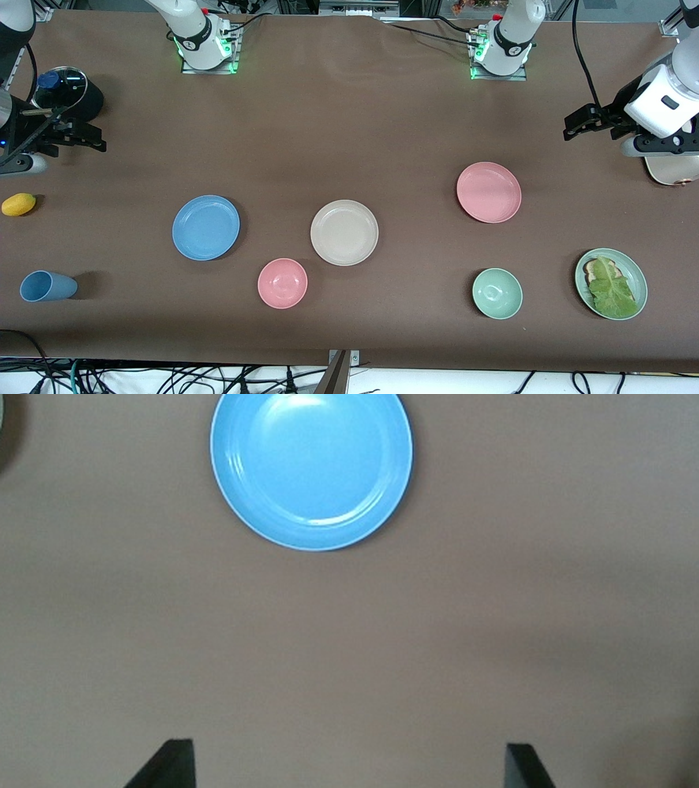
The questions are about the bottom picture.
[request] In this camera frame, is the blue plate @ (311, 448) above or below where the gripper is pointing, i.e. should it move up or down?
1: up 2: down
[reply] 1
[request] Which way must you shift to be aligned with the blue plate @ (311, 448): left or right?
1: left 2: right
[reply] 1
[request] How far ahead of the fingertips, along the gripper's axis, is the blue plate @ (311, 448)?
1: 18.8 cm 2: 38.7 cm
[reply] 2
